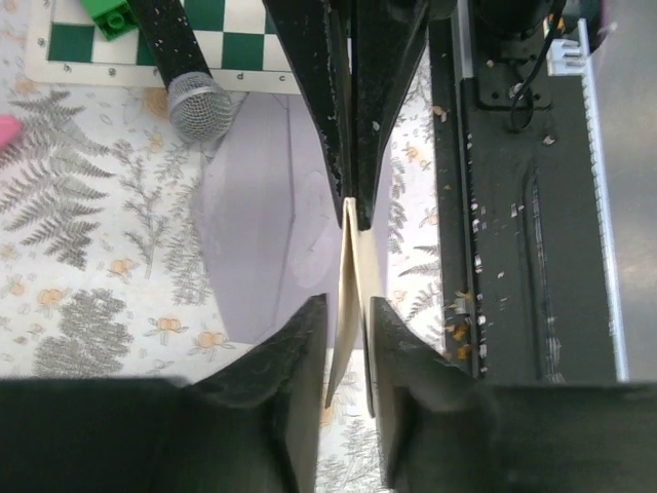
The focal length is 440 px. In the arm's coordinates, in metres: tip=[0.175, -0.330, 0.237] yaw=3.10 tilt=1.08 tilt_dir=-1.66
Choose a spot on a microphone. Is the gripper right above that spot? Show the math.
Microphone: pixel (195, 103)
Where the gripper would land: (327, 327)
Error right in the image ≈ -0.106 m
Error up in the image ≈ 0.167 m
Image right, in the arm's axes = (cos(yaw), sin(yaw)) = (cos(3.10), sin(3.10)) = (-0.999, 0.042)
Image up, in the arm's axes = (-sin(yaw), cos(yaw)) = (-0.042, -0.999)
Move = error right × image right + error up × image up = -0.106 × (-0.999, 0.042) + 0.167 × (-0.042, -0.999) = (0.099, -0.171) m
Target = tip + move = (0.175, -0.330) + (0.099, -0.171) = (0.274, -0.501) m
Length of the move = √(0.099² + (-0.171)²) = 0.198 m
Lined up (within 0.02 m)? 0.198 ≥ 0.02, so no
